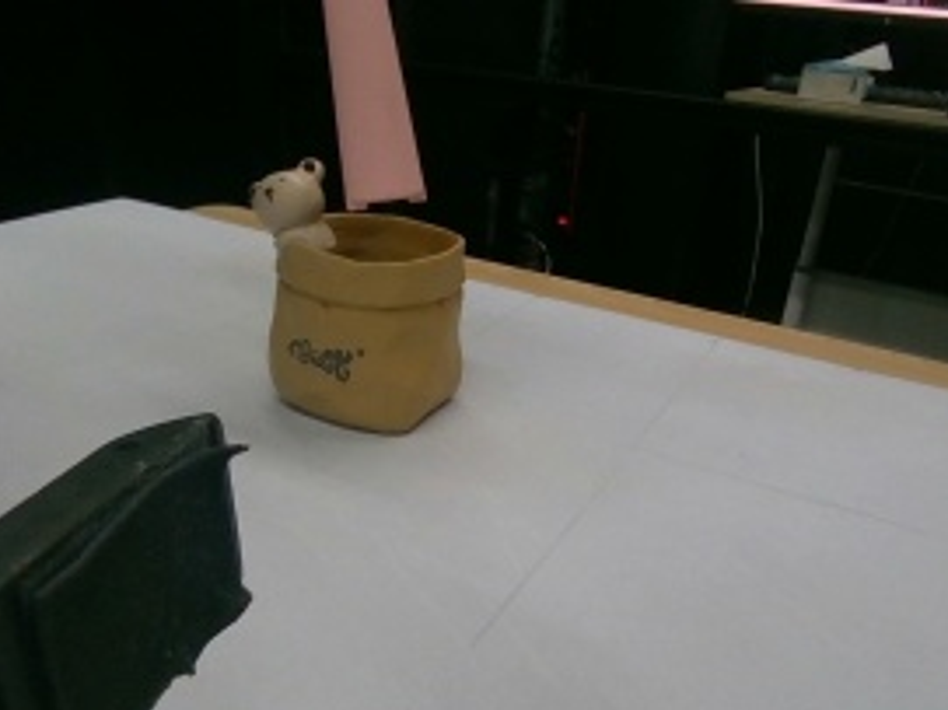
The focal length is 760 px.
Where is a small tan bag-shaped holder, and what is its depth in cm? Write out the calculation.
Location: (369, 306)
Endpoints: (274, 319), (456, 326)
Apparent size = √((456 − 274)² + (326 − 319)²) = 182 px
Actual size ≈ 7.5 cm
Depth = focal length × actual size / apparent size = 760 × 7.5 / 182 = 31.3 cm
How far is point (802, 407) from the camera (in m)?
0.373
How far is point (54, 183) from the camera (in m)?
1.224
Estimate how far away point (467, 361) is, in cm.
39.5
